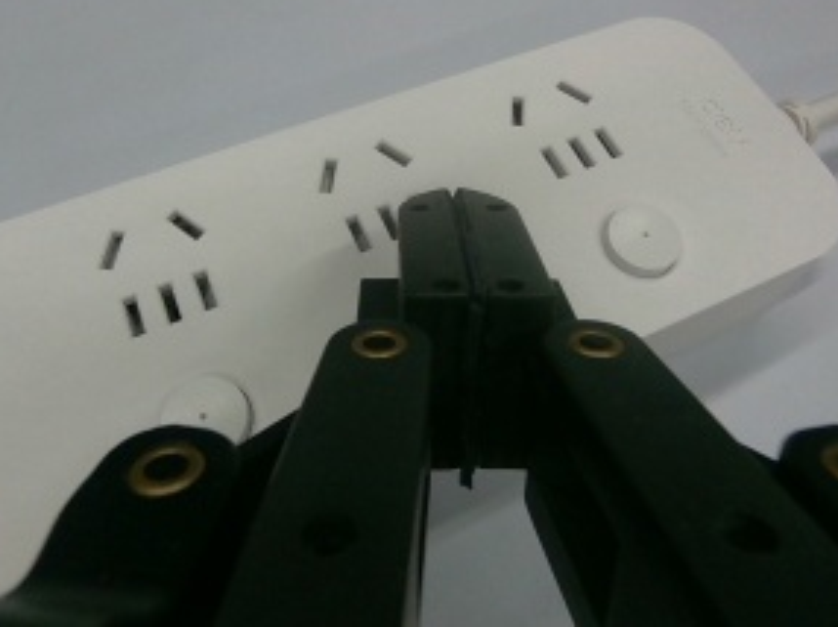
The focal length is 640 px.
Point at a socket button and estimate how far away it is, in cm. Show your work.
Location: (643, 241)
Endpoints: (605, 243), (678, 243)
Size in the image = 678 − 605 = 73 px
Physical size ≈ 1.5 cm
Depth = focal length × physical size / size in the image = 640 × 1.5 / 73 = 13.2 cm
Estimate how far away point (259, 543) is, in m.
0.052
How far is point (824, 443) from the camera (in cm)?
6.4
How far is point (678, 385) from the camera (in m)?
0.070
